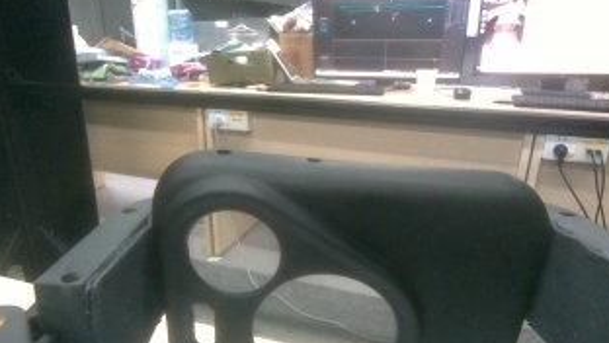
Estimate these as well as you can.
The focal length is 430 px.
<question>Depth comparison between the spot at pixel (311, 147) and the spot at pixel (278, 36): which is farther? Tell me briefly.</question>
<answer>That's the spot at pixel (278, 36).</answer>
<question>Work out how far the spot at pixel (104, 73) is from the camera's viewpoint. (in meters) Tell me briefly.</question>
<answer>Maybe 1.81 metres.</answer>
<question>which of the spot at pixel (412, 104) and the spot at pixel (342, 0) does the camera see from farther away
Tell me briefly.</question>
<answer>the spot at pixel (342, 0)</answer>
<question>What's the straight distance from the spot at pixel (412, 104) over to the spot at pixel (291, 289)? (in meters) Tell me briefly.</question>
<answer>I'd say 0.90 metres.</answer>
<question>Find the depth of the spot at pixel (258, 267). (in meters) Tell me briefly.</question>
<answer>It's about 1.81 metres away.</answer>
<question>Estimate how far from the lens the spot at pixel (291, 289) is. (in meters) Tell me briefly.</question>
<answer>I'd estimate 1.69 metres.</answer>
